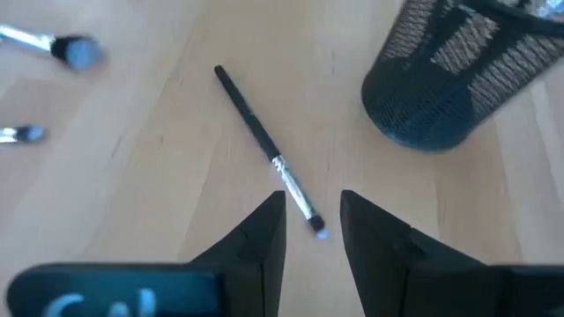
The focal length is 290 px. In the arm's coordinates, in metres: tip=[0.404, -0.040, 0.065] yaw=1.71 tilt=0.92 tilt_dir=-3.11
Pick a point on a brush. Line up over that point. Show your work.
Brush: pixel (267, 144)
Spot straight below the gripper: (289, 246)
Offset right in the image ≈ -0.015 m
Offset up in the image ≈ 0.060 m
Image right, in the arm's axes = (cos(yaw), sin(yaw)) = (cos(1.71), sin(1.71)) = (-0.139, 0.990)
Image up, in the arm's axes = (-sin(yaw), cos(yaw)) = (-0.990, -0.139)
Move = offset right × image right + offset up × image up = -0.015 × (-0.139, 0.990) + 0.060 × (-0.990, -0.139) = (-0.057, -0.023) m
Goal = tip + move = (0.404, -0.040) + (-0.057, -0.023) = (0.347, -0.063) m
Length of the move = √((-0.057)² + (-0.023)²) = 0.061 m
Lined up to begin with (within 0.02 m)? 0.061 ≥ 0.02, so no
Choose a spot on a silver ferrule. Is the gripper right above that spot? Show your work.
Silver ferrule: pixel (293, 184)
Spot straight below the gripper: (289, 246)
Offset right in the image ≈ 0.001 m
Offset up in the image ≈ 0.035 m
Image right, in the arm's axes = (cos(yaw), sin(yaw)) = (cos(1.71), sin(1.71)) = (-0.139, 0.990)
Image up, in the arm's axes = (-sin(yaw), cos(yaw)) = (-0.990, -0.139)
Move = offset right × image right + offset up × image up = 0.001 × (-0.139, 0.990) + 0.035 × (-0.990, -0.139) = (-0.035, -0.004) m
Goal = tip + move = (0.404, -0.040) + (-0.035, -0.004) = (0.369, -0.044) m
Length of the move = √((-0.035)² + (-0.004)²) = 0.035 m
Lined up (within 0.02 m)? 0.035 ≥ 0.02, so no
